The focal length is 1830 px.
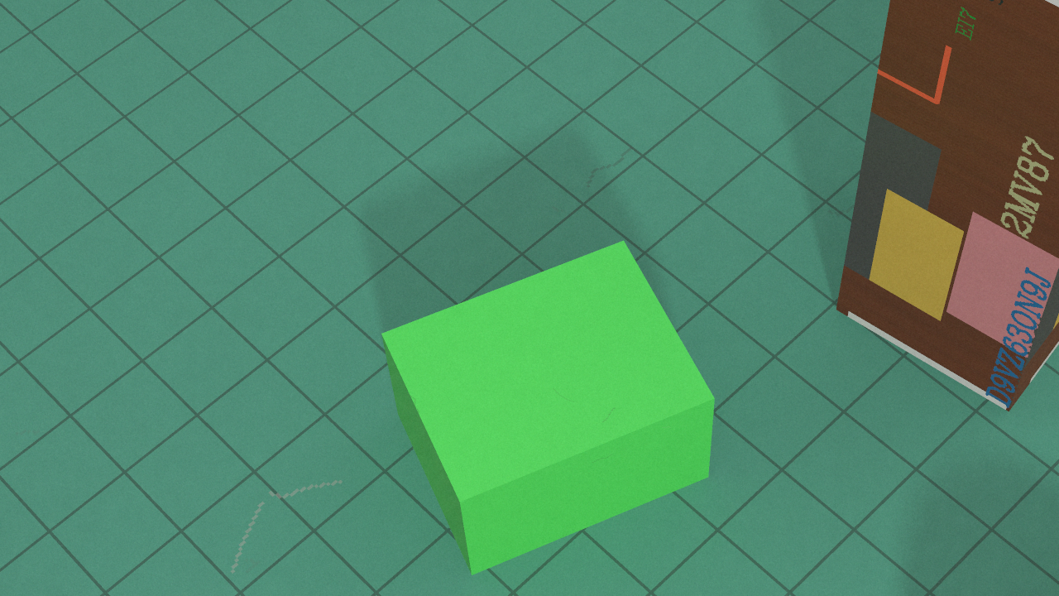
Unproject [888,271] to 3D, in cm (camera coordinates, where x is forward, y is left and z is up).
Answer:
(31.1, -6.1, 0.5)

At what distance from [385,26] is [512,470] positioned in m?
0.124

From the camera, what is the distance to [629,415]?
11.45 inches

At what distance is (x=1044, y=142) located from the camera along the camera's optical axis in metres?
0.263

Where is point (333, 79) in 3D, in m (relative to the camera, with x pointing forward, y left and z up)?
(0.367, 0.039, 0.044)

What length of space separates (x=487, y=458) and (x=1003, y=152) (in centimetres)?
9.1

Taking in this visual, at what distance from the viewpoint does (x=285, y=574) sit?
0.307 meters

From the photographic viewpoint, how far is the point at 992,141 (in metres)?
0.270

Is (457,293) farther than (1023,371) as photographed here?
Yes

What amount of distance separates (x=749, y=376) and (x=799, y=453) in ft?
0.057

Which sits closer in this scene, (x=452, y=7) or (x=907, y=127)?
(x=907, y=127)

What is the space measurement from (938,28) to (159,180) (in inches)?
6.34

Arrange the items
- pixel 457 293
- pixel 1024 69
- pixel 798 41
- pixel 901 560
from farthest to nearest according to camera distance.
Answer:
pixel 798 41
pixel 457 293
pixel 901 560
pixel 1024 69

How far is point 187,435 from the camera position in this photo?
0.323 meters

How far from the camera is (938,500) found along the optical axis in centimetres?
31.0

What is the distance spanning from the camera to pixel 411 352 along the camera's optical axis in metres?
0.299

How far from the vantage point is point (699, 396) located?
29.2 centimetres

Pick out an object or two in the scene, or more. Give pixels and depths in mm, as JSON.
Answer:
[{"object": "block", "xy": [550, 405], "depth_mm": 293}]
